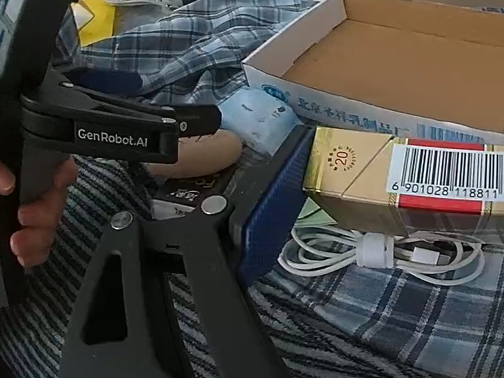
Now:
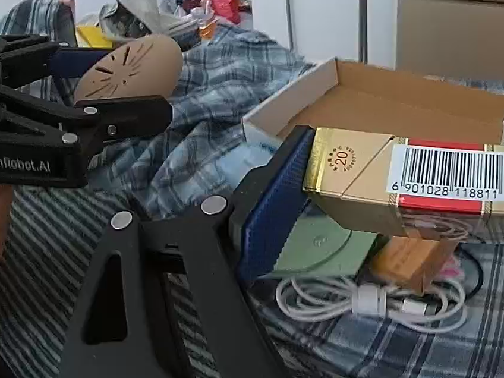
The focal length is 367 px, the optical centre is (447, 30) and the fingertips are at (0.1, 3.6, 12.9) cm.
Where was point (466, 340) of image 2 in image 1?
[483, 293]
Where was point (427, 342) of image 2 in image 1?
[441, 296]
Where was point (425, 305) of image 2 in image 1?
[438, 254]
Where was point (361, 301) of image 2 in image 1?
[366, 252]
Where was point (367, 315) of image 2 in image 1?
[374, 266]
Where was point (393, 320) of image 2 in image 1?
[403, 271]
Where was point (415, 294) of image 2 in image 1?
[425, 241]
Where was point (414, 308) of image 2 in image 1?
[425, 257]
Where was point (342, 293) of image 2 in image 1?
[347, 242]
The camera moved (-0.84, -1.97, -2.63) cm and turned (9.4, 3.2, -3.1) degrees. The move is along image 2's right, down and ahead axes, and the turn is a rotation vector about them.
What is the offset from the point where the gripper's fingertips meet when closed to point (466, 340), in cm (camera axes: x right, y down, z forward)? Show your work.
Same point in image 1: (483, 293)
Lens distortion: too large to triangulate
Depth by eye ≈ 16.7 cm
Right of the camera ≈ 1.1 cm
Down from the camera ≈ 19.4 cm
From the fingertips = (right, down, depth) − fingertips = (1.1, 19.4, 16.7) − (0.1, 3.6, 12.9) = (1.0, 15.8, 3.8) cm
Between the fingers? no
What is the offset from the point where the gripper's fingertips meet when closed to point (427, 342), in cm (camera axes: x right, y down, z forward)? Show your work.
Same point in image 1: (441, 296)
Lens distortion: too large to triangulate
Depth by eye ≈ 16.4 cm
Right of the camera ≈ -1.3 cm
Down from the camera ≈ 19.3 cm
From the fingertips = (right, down, depth) − fingertips = (-1.3, 19.3, 16.4) − (0.1, 3.6, 12.9) = (-1.4, 15.7, 3.5) cm
Between the fingers? no
